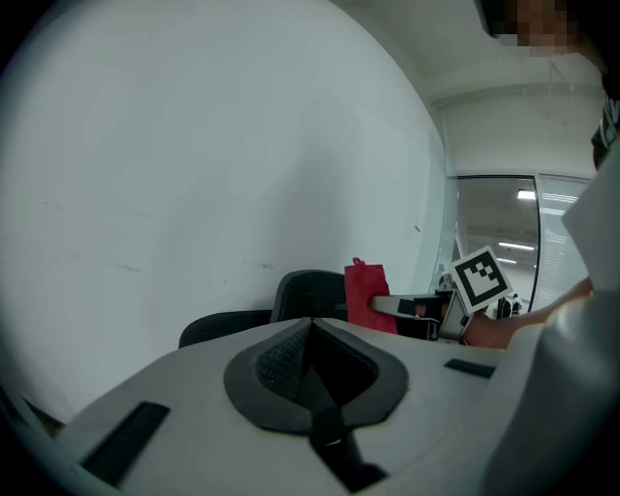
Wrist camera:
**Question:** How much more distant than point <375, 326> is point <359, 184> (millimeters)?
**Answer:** 234 millimeters.

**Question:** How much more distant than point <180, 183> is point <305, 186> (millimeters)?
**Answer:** 141 millimeters.

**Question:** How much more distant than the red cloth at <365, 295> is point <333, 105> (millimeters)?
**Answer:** 119 millimeters.

